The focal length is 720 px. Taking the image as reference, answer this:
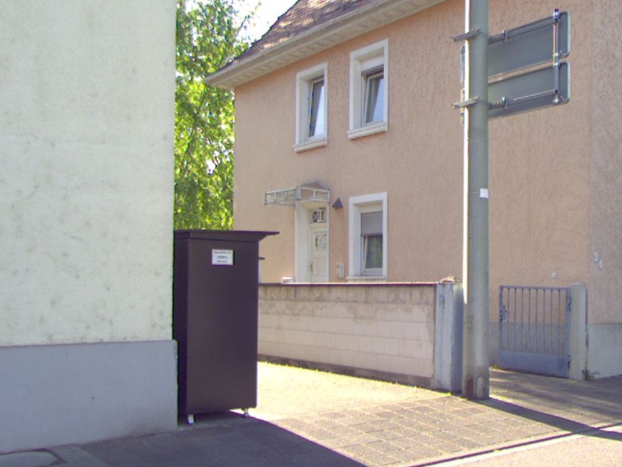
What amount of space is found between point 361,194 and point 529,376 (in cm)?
664

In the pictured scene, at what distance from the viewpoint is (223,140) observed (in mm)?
30898

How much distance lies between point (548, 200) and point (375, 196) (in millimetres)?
4610

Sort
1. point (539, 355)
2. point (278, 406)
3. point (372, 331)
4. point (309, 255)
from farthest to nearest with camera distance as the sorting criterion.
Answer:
point (309, 255) > point (539, 355) > point (372, 331) > point (278, 406)

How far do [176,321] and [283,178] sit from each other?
39.1ft

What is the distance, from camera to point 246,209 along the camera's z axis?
68.3 ft

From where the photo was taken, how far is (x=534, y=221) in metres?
12.8

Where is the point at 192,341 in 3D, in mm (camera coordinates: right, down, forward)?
(-1221, 1079, 7478)

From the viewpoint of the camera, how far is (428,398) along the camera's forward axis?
8991 millimetres

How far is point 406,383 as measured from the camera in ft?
33.1

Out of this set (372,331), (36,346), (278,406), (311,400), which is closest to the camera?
(36,346)

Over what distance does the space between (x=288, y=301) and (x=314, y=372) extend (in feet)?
6.32

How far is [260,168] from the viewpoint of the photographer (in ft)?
66.5

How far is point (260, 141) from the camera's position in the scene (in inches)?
799

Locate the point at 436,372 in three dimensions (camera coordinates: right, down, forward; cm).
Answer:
(176, 188, 990)

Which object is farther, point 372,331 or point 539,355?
point 539,355

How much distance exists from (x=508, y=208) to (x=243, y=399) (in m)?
7.44

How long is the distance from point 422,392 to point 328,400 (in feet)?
4.41

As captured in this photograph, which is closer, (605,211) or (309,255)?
(605,211)

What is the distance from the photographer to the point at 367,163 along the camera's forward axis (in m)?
16.6

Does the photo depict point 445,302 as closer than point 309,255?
Yes

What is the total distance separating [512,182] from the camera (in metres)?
13.3

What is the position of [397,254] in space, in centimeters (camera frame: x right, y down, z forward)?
(191, 44, 1565)
